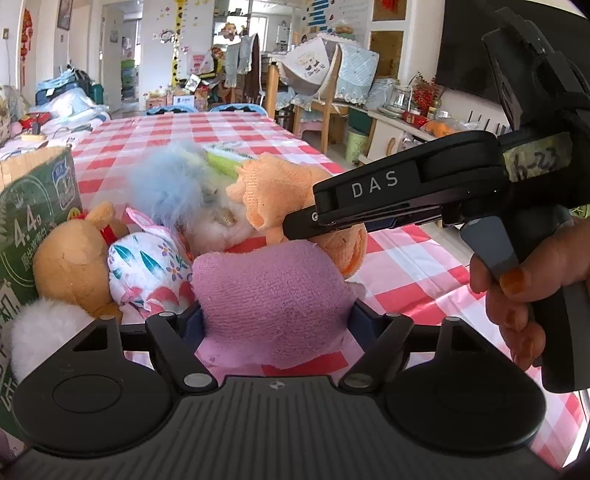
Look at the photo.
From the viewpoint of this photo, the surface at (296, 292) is 12 centimetres away.
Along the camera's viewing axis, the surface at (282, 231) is 16 centimetres out.
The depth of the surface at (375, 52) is 157 centimetres.
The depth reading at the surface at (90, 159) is 40 centimetres.
